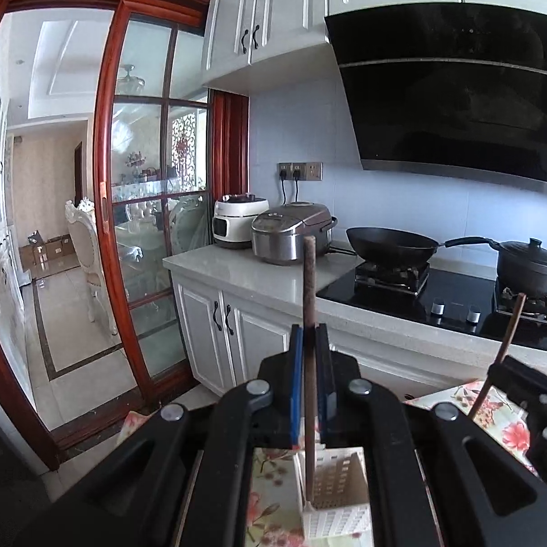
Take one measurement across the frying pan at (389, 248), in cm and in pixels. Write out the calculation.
Actual span ~ 26.2 cm
Edges: (349, 242), (433, 254)
Apparent span = sqrt((433 - 349)**2 + (254 - 242)**2) = 85 px
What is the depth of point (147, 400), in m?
1.237
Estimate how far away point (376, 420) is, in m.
0.062
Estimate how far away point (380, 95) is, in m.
0.802
